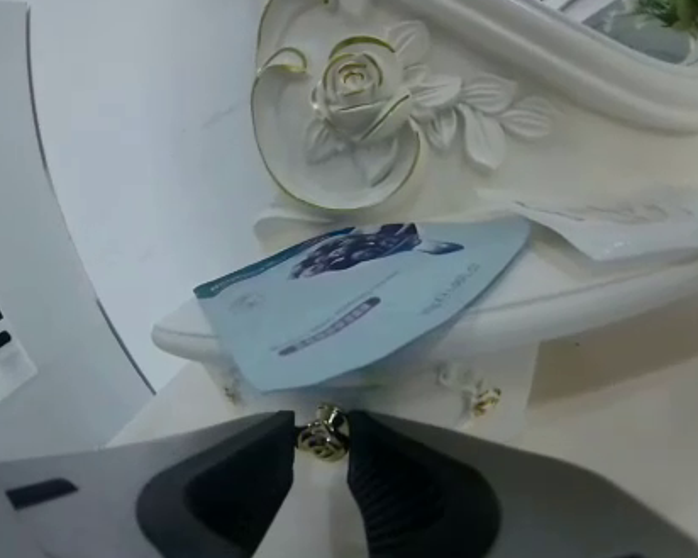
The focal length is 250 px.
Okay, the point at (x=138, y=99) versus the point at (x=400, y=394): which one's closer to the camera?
the point at (x=400, y=394)
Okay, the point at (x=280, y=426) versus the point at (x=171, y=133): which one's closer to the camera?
the point at (x=280, y=426)
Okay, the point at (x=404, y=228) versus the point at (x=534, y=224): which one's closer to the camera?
the point at (x=534, y=224)
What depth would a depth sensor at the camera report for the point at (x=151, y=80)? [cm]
24.6 cm
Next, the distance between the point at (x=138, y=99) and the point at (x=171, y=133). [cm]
10.0 cm
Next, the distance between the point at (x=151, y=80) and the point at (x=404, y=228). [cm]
40.8 cm
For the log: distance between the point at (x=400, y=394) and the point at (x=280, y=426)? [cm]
5.4 cm
